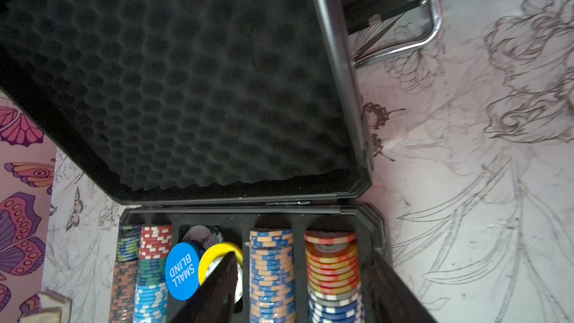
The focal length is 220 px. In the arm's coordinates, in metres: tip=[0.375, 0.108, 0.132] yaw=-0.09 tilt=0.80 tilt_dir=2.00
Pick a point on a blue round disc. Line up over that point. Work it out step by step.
Blue round disc: pixel (182, 270)
Where the gripper would land: (342, 238)
Gap right in the picture ≈ -0.169 m
Gap up in the picture ≈ -0.044 m
Picture right, in the arm's axes = (cos(yaw), sin(yaw)) = (cos(-0.09), sin(-0.09)) = (0.996, -0.090)
Picture up, in the arm's axes = (-sin(yaw), cos(yaw)) = (0.090, 0.996)
Move = gap right × picture right + gap up × picture up = -0.169 × (0.996, -0.090) + (-0.044) × (0.090, 0.996) = (-0.172, -0.029) m
Goal = tip + move = (0.375, 0.108) + (-0.172, -0.029) = (0.203, 0.079) m
Length of the move = √((-0.172)² + (-0.029)²) = 0.174 m
Lined up before the move (within 0.02 m)? 0.174 ≥ 0.02, so no
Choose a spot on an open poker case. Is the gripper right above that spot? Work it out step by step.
Open poker case: pixel (332, 53)
Where the gripper would land: (342, 238)
Gap right in the picture ≈ 0.015 m (as if seen from straight overhead; perspective puts the point's pixel left of the landing spot)
Gap up in the picture ≈ 0.096 m
Picture right, in the arm's axes = (cos(yaw), sin(yaw)) = (cos(-0.09), sin(-0.09)) = (0.996, -0.090)
Picture up, in the arm's axes = (-sin(yaw), cos(yaw)) = (0.090, 0.996)
Move = gap right × picture right + gap up × picture up = 0.015 × (0.996, -0.090) + 0.096 × (0.090, 0.996) = (0.024, 0.094) m
Goal = tip + move = (0.375, 0.108) + (0.024, 0.094) = (0.399, 0.202) m
Length of the move = √(0.024² + 0.094²) = 0.097 m
Lined up (within 0.02 m)? 0.097 ≥ 0.02, so no
